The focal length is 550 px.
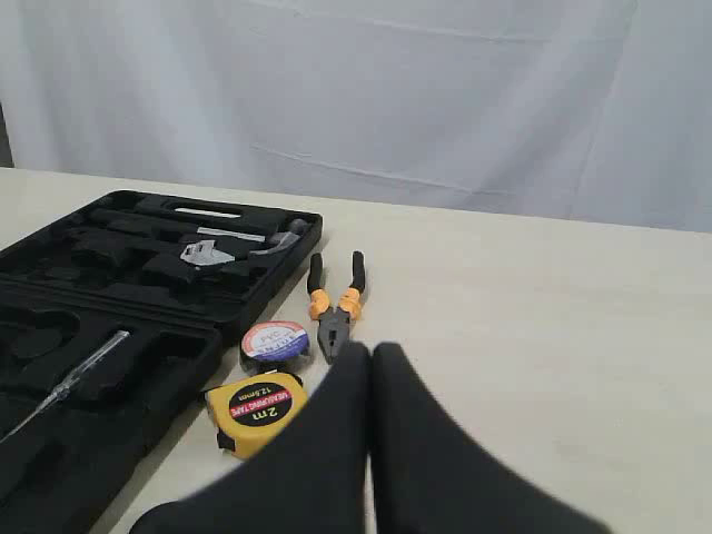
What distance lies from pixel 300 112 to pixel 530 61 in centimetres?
44.2

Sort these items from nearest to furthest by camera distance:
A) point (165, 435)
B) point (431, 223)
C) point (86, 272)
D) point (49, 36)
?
point (165, 435), point (86, 272), point (431, 223), point (49, 36)

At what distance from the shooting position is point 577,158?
40.75 inches

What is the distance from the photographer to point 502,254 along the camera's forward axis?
0.588 meters

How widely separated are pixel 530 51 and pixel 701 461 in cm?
80.7

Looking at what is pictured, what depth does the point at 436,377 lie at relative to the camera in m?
0.410

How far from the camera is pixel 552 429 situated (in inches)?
14.49

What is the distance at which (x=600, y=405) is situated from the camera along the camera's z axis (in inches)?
15.35

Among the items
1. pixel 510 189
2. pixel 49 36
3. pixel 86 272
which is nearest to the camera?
pixel 86 272

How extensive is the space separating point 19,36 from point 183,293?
27.12 inches

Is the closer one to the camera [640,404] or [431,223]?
[640,404]

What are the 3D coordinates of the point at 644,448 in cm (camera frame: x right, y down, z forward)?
(18.7, 13.1, 35.7)

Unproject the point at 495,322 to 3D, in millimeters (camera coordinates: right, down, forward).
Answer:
(122, 67, 477)

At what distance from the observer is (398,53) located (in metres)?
1.041

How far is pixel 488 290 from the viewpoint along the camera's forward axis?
52.1 centimetres

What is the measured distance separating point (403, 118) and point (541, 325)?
0.707 m

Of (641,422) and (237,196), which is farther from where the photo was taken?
(237,196)

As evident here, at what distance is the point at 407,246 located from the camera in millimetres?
600

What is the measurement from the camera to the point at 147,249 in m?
0.547

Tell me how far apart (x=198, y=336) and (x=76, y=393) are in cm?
8.8

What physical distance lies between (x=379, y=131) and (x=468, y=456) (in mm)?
1079

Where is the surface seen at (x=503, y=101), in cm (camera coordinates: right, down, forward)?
(28.1, -27.2, 104.4)
